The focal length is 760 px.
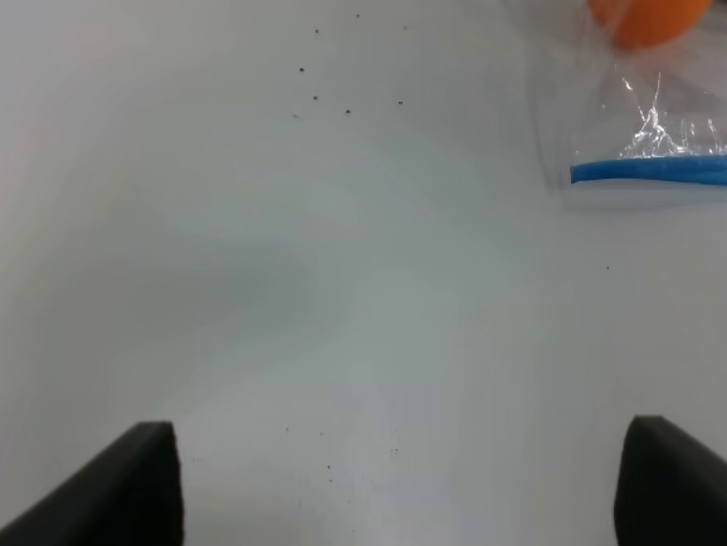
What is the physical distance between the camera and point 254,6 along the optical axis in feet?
1.68

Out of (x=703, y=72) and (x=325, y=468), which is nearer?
(x=325, y=468)

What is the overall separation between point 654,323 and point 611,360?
34 mm

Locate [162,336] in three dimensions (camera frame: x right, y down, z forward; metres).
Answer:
(-0.101, 0.032, 0.387)

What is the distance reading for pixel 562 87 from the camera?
1.591 ft

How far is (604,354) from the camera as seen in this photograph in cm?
37.9

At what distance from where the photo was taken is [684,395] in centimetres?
36.4

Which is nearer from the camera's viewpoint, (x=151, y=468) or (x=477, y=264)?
(x=151, y=468)

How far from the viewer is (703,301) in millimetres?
397

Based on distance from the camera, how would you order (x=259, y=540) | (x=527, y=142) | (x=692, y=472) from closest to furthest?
(x=692, y=472), (x=259, y=540), (x=527, y=142)

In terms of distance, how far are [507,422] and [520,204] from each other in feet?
0.45

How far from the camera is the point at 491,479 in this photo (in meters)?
0.34

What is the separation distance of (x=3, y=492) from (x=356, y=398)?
0.16m

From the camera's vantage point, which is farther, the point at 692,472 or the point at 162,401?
the point at 162,401

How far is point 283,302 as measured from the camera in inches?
15.69

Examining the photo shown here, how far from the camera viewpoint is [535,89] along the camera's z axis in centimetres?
48.3

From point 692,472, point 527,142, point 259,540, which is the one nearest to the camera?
point 692,472

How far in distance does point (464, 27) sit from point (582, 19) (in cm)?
8.2

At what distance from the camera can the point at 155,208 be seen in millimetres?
425

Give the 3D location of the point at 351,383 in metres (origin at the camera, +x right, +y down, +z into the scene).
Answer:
(-0.006, 0.054, 0.372)

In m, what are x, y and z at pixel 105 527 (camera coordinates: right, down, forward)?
(-0.032, 0.032, 0.096)

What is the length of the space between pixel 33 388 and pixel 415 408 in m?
0.18

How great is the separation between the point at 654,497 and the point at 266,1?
470 millimetres
